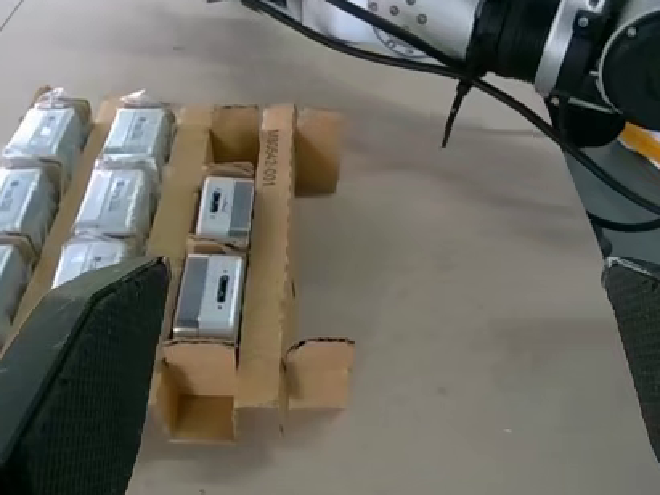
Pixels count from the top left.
does pixel (23, 58) exceed 30 cm in distance from the camera
Answer yes or no.
=> Yes
Quick one: depth of pixel (240, 452)? Use a full sentence.
=> In this image, the depth of pixel (240, 452) is roughly 23.4 cm.
quick check: pixel (100, 285) or pixel (198, 344) closer to cam? Use a full sentence.
=> Between pixel (100, 285) and pixel (198, 344), the one closer to the camera is pixel (100, 285).
Estimate depth: pixel (191, 212). Use a full sentence.
=> The camera sees pixel (191, 212) at a depth of 27.4 cm.
Report the point-to-point distance between pixel (198, 344) and pixel (275, 76). Use a full sentence.
=> The real-world distance between pixel (198, 344) and pixel (275, 76) is approximately 23.1 cm.
Which is nearer to us in this shot, pixel (71, 396) or pixel (275, 76)? Use a full sentence.
=> In the depth comparison of pixel (71, 396) and pixel (275, 76), the closer one is pixel (71, 396).
Based on this photo, what's the distance between pixel (240, 452) and pixel (100, 285)? Use a full sentence.
=> The actual distance between pixel (240, 452) and pixel (100, 285) is close to 16.7 cm.
